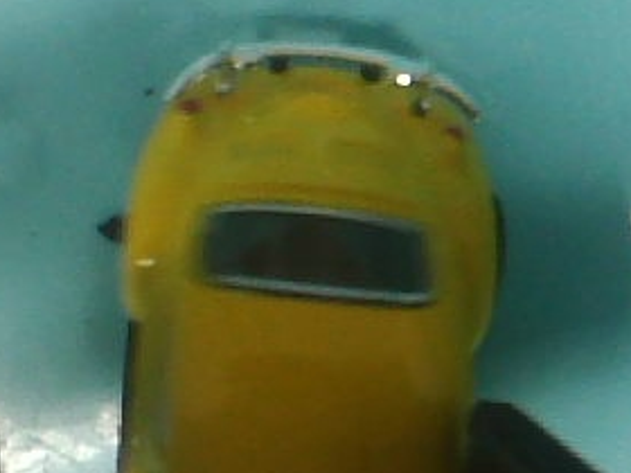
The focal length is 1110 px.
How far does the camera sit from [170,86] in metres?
0.145

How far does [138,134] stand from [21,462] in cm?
4.9

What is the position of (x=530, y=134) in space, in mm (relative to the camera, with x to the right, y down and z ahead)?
(29, -14, 152)

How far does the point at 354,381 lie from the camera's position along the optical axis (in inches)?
4.62

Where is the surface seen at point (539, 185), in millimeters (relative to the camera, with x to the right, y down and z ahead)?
(30, -7, 153)

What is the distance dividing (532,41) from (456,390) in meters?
0.053

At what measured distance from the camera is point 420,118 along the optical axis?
0.437ft

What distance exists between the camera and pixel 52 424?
0.497ft

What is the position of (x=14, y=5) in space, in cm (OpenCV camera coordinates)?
(-3.9, -3.0, 14.3)

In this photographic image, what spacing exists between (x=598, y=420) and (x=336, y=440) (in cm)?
5.7

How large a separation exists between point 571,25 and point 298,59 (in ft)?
0.126

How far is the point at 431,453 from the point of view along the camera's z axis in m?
0.118

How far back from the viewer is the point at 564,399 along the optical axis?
15.9 cm

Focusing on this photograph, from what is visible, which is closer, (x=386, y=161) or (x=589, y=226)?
(x=386, y=161)

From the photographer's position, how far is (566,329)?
0.157 meters

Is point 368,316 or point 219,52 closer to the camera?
point 368,316

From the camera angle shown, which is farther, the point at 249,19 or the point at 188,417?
the point at 249,19

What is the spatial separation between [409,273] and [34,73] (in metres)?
0.058

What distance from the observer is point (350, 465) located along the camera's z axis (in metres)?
0.117

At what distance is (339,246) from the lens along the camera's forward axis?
12.0 centimetres

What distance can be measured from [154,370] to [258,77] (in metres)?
0.038
